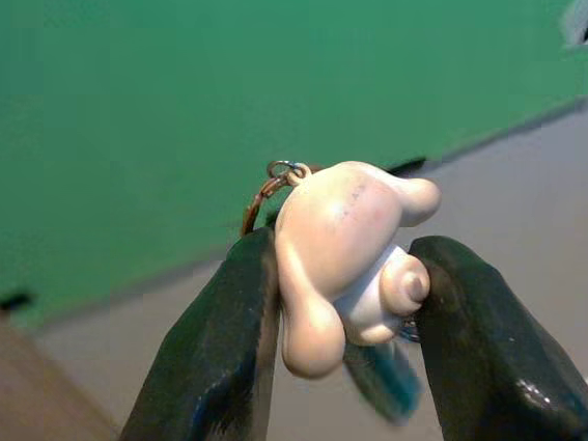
| estimated depth of the point at column 170, row 267 | 405 millimetres. |
| the cream figure keychain at column 345, row 252 range from camera | 81 millimetres. |
| closer: the point at column 483, row 39 or the point at column 165, row 50 | The point at column 165, row 50. |
| the point at column 109, row 287 depth from viewpoint | 403 millimetres. |
